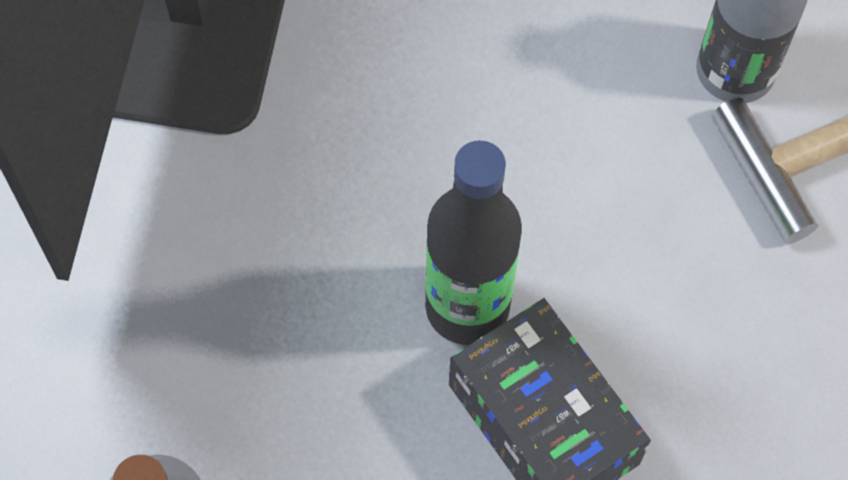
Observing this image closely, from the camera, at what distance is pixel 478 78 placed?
4.185 feet

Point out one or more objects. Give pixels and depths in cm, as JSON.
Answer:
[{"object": "box", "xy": [545, 402], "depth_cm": 111.4}]

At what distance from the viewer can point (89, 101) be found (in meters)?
1.096

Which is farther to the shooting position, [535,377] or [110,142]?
[110,142]

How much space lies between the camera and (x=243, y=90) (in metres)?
1.259

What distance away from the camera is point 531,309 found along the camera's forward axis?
1.139 metres

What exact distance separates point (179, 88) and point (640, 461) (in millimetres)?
431

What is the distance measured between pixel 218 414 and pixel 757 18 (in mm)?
456

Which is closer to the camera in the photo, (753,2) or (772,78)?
(753,2)

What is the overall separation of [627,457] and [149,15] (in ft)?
1.610

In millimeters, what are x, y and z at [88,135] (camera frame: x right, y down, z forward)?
(-217, -68, 1107)

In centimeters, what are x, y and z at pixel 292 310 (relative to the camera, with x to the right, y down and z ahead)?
(-9.2, 5.0, 120.2)

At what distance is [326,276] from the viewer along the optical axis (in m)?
1.212

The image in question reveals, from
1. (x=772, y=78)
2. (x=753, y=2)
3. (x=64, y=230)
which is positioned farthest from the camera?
(x=772, y=78)

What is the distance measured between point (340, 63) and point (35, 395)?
331mm

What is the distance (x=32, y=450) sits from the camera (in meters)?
1.161

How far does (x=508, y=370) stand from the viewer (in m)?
1.122

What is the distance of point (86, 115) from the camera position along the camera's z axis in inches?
43.07
